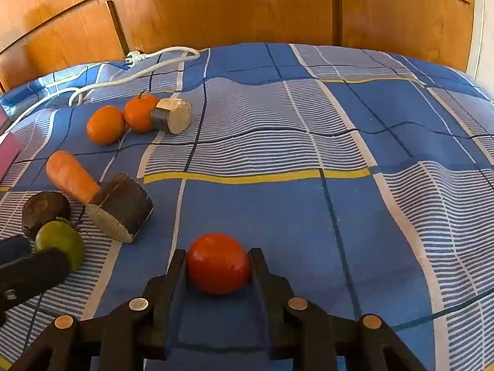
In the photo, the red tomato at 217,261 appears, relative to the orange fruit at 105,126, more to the right.
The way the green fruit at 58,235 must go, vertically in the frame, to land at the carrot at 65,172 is up.
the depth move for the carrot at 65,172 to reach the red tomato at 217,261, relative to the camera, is closer
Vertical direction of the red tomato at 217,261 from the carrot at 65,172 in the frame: down
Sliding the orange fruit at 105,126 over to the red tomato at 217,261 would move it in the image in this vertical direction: down.
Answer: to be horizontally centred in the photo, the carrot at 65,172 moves right.
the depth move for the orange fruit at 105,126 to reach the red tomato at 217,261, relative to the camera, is closer
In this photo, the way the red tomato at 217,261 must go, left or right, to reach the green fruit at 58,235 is left.
